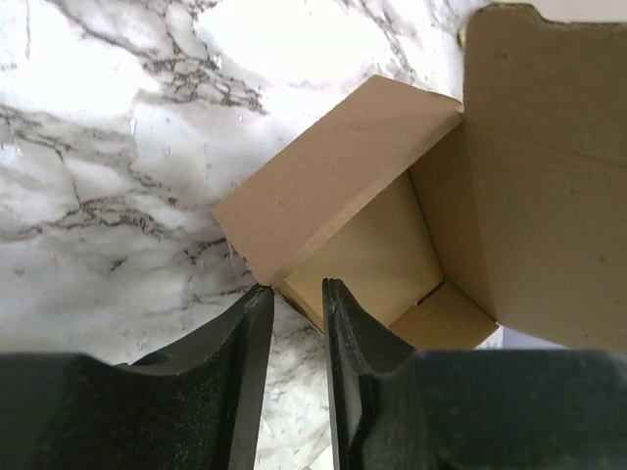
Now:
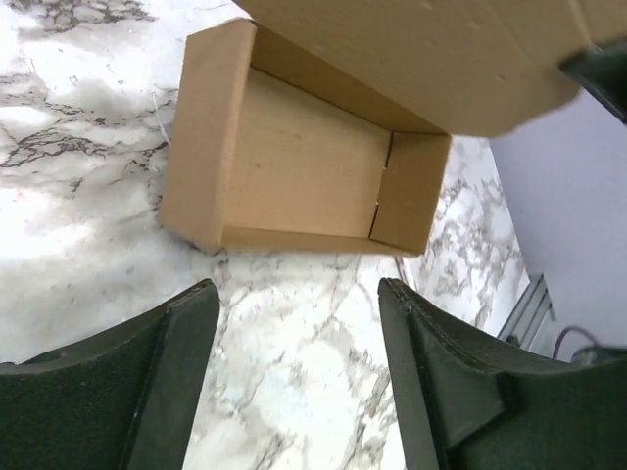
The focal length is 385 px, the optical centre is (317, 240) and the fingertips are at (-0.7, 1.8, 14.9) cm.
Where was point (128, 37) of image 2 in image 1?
[235, 124]
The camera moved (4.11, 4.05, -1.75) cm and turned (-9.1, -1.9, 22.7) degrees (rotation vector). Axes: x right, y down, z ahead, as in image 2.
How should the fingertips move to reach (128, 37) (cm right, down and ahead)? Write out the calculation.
Match in image 1: (235, 124)
Lens distortion: small
Without the rotation = (235, 124) rotated by (9.1, 1.9, -22.7) degrees = (191, 98)
Parallax in x = 191 − 128 = 63 px
Pixels from centre = 191 − 317 = -126 px
Depth = (focal length × move right − pixels from centre × move ahead) / parallax = (385 × 4.11 − (-126) × (-1.75)) / 63 = (1582.35 − 220.5) / 63 = 1361.85 / 63 = 21.6 cm
Right of the camera = (x − centre x) × depth / focal length = (128 − 317) × 21.6 / 385 = -10.6 cm
Down from the camera = (y − centre y) × depth / focal length = (37 − 240) × 21.6 / 385 = -11.4 cm
From the fingertips = (right, down, depth) − fingertips = (-10.6, -11.4, 21.6) − (-0.7, 1.8, 14.9) = (-9.9, -13.2, 6.7) cm
Between the fingers? no
